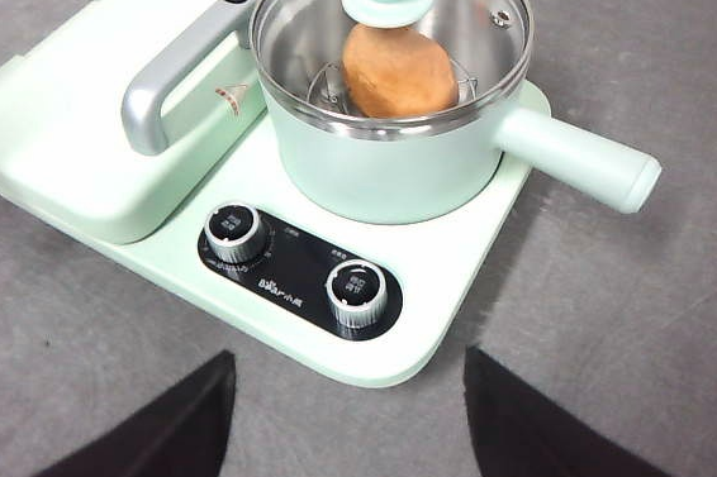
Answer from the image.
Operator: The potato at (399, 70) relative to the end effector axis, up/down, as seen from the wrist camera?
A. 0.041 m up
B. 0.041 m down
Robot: A
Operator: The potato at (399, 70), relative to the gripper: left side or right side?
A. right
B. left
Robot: A
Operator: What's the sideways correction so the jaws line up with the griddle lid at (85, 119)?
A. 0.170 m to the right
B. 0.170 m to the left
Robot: B
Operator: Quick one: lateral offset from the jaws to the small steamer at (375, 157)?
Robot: 0.014 m to the right.
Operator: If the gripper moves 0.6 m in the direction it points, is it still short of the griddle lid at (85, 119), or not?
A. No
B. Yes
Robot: A
